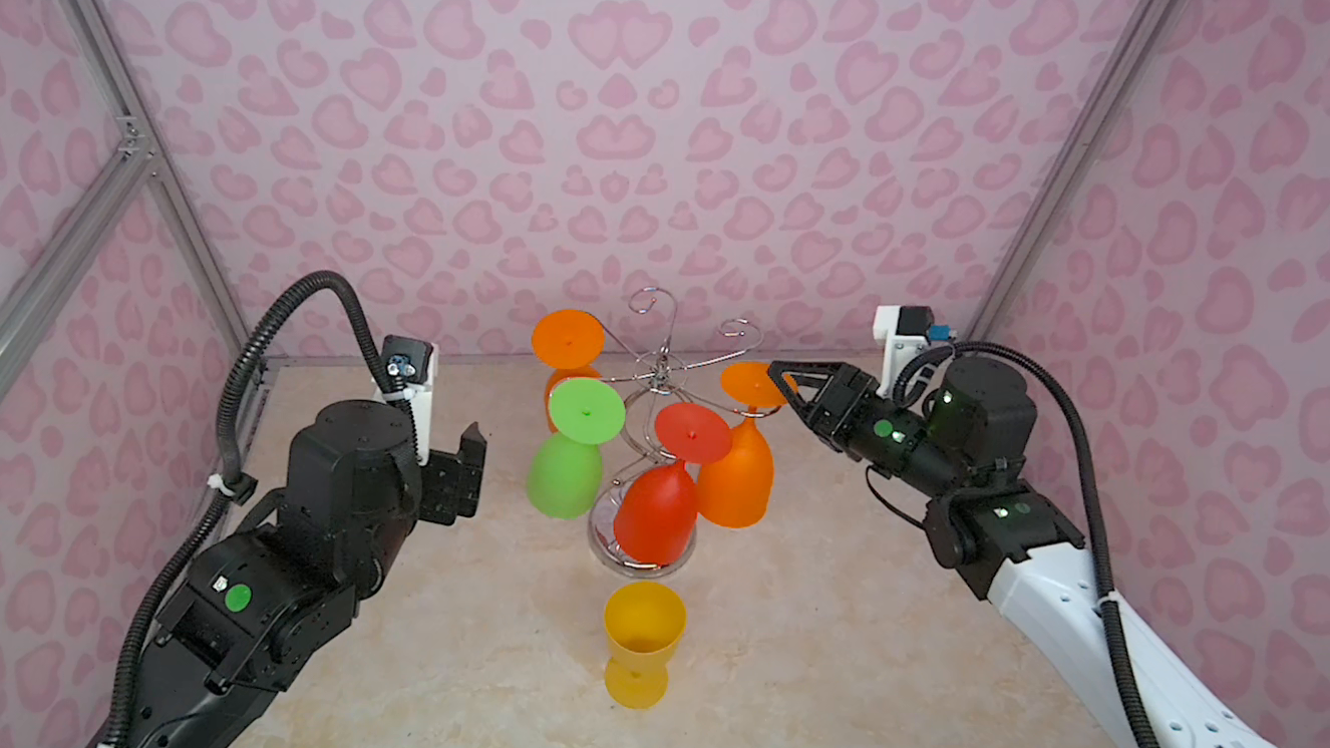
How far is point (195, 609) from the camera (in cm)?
42.2
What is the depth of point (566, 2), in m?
0.856
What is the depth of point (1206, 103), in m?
0.810
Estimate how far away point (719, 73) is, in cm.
92.3
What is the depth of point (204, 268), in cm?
109.0
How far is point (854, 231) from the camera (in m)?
1.089
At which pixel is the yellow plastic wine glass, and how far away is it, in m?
(646, 620), 0.820 m
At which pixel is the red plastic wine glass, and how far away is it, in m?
(657, 506), 0.765 m
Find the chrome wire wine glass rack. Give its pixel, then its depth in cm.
(660, 382), 77.4 cm
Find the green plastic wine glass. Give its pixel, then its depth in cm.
(564, 469), 79.4 cm
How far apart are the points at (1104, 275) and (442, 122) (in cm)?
87.3
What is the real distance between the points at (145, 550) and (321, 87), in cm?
63.6
